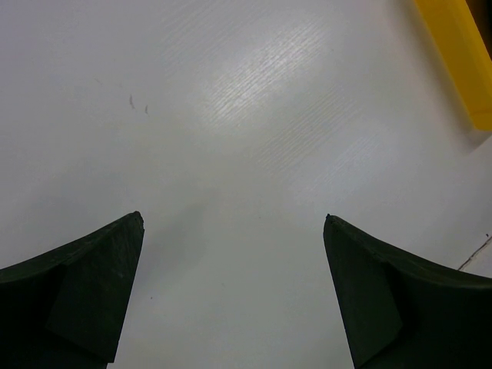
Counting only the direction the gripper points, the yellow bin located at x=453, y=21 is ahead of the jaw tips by 287 mm.
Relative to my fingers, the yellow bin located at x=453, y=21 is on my right.
